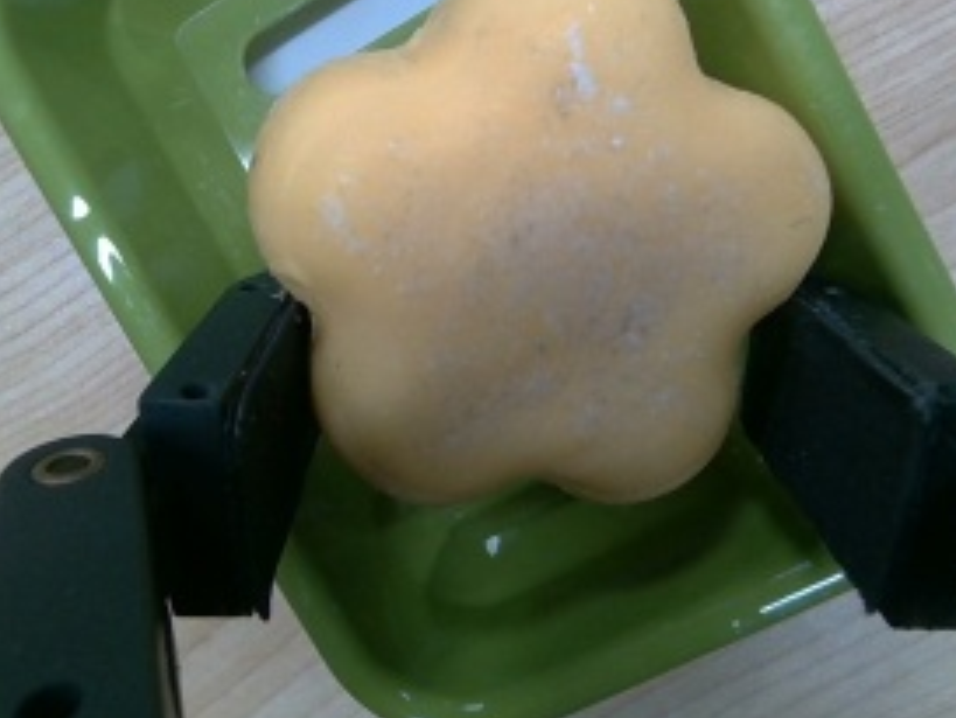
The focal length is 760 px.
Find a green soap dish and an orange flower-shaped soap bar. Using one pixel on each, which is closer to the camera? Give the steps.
Green soap dish: at (492, 611), depth ≈ 11.5 cm
Orange flower-shaped soap bar: at (544, 208), depth ≈ 7.3 cm
Comparison: 7.3 < 11.5
Answer: orange flower-shaped soap bar
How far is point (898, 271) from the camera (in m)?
0.079
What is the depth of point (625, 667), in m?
0.096
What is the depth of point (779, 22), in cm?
8.6
